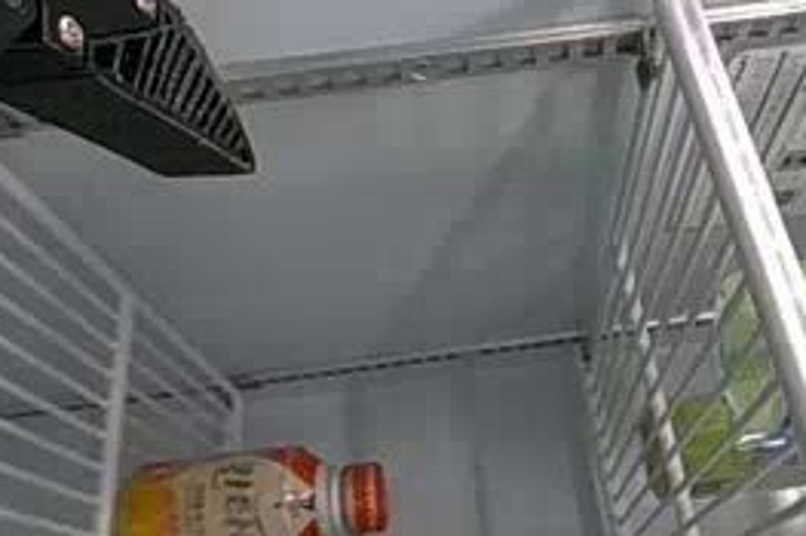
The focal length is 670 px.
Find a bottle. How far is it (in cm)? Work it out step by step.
Position in the image: (249, 509)
Edges: (117, 513), (383, 507)
Apparent size = √((383 - 117)² + (513 - 507)²) = 266 px
Actual size ≈ 12.8 cm
Distance from the camera = focal length × actual size / apparent size = 670 × 12.8 / 266 = 32.2 cm
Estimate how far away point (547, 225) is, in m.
0.385
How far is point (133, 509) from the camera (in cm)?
32.1
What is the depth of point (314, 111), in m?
0.285
